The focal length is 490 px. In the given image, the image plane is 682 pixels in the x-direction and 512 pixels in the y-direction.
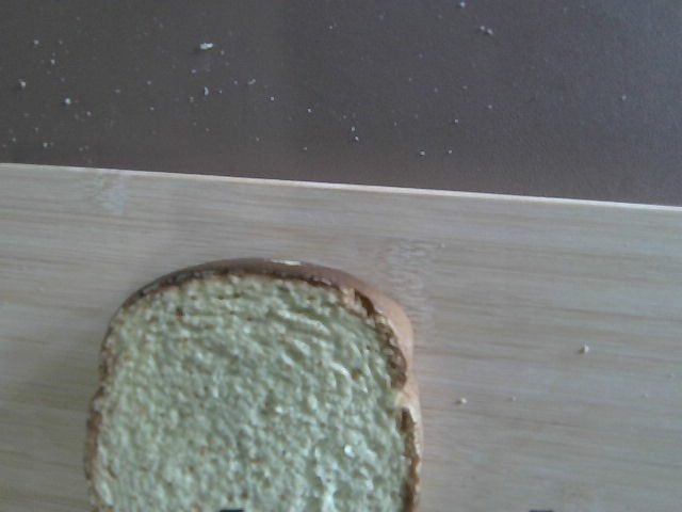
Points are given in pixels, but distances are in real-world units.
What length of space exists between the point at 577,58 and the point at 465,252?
0.080 meters

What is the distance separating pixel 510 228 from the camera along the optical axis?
163 mm

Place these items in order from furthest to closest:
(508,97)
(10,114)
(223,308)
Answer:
1. (10,114)
2. (508,97)
3. (223,308)

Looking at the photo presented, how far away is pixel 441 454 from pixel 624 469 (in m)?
0.060

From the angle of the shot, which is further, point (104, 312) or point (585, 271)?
point (104, 312)

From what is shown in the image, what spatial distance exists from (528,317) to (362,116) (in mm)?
92

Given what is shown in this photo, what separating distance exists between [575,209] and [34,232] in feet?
0.634

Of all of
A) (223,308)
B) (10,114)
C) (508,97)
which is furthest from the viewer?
(10,114)

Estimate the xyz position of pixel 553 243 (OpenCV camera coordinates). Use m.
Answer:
(0.069, -0.003, 0.162)

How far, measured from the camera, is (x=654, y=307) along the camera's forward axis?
0.159 metres

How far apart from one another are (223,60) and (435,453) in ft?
0.541

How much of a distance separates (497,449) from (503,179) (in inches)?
3.72

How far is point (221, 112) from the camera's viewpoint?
0.191m

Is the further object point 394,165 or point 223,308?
point 394,165

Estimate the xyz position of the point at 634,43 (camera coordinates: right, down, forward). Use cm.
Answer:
(10.1, -7.3, 16.9)

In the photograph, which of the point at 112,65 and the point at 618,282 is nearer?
the point at 618,282

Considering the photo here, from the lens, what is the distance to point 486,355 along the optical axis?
0.547 feet

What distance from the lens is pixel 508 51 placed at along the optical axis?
0.175 meters

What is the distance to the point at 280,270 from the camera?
0.155m

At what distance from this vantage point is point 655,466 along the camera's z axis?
0.163 meters

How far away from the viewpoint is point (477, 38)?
176 millimetres

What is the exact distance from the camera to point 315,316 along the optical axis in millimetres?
153

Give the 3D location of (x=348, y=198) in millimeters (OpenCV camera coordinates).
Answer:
(2, -19, 169)
